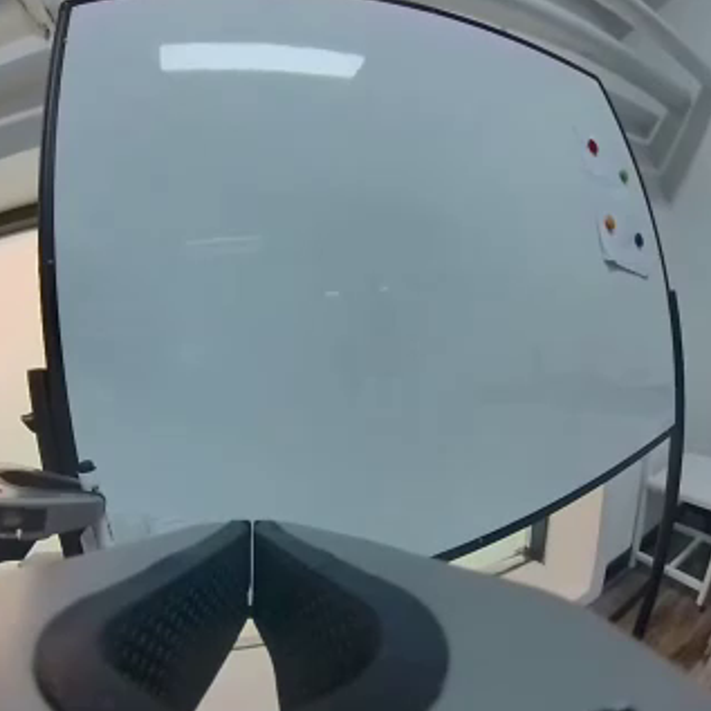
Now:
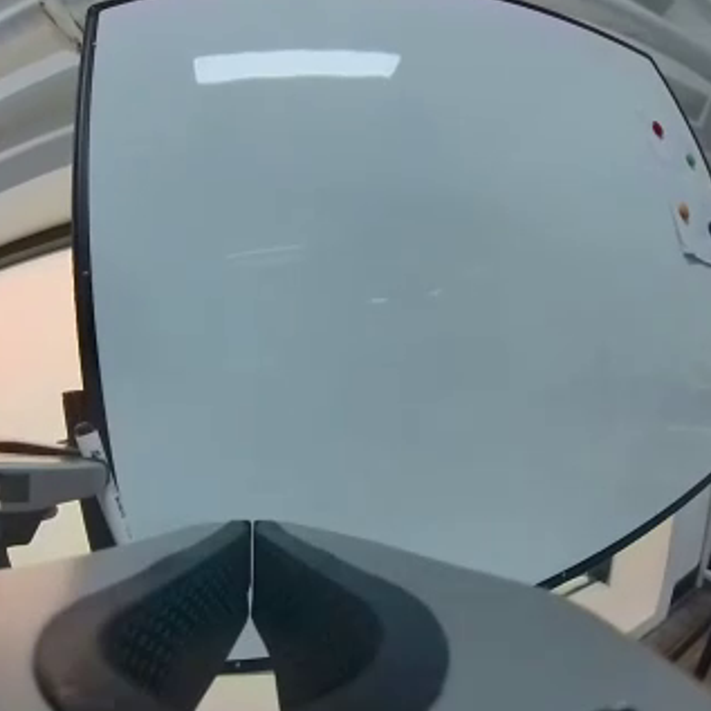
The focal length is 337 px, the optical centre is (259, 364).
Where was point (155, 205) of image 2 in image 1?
[121, 198]
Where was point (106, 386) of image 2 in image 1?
[73, 364]
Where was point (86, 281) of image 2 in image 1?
[50, 270]
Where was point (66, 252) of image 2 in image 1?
[26, 236]
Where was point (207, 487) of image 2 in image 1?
[165, 455]
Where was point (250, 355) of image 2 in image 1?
[203, 337]
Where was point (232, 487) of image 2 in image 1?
[187, 455]
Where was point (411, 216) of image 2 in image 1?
[352, 217]
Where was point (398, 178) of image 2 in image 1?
[342, 182]
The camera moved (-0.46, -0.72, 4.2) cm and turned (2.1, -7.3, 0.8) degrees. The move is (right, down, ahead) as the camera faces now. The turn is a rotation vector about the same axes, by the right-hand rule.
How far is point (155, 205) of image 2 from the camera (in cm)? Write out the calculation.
Match in image 1: (121, 198)
Lens distortion: too large to triangulate
Estimated depth: about 32.1 cm
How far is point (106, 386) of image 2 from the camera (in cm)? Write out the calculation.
Match in image 1: (73, 364)
Lens distortion: too large to triangulate
Estimated depth: about 31.2 cm
